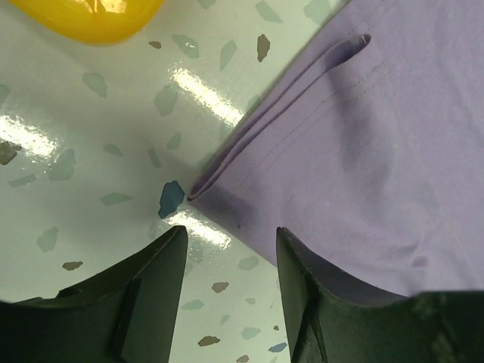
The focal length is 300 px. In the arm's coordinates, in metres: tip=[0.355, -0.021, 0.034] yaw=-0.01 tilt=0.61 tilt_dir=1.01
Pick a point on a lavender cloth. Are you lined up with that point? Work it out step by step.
Lavender cloth: pixel (358, 155)
Going straight down, the gripper lands at: (217, 212)
Error right in the image ≈ 0.097 m
Error up in the image ≈ 0.027 m
Image right, in the arm's axes = (cos(yaw), sin(yaw)) = (cos(-0.01), sin(-0.01)) = (1.000, -0.010)
Image up, in the arm's axes = (-sin(yaw), cos(yaw)) = (0.010, 1.000)
Move = error right × image right + error up × image up = 0.097 × (1.000, -0.010) + 0.027 × (0.010, 1.000) = (0.097, 0.026) m
Goal = tip + move = (0.355, -0.021) + (0.097, 0.026) = (0.452, 0.005) m
Distance to move = √(0.097² + 0.026²) = 0.100 m
Lined up (within 0.02 m)? 0.100 ≥ 0.02, so no
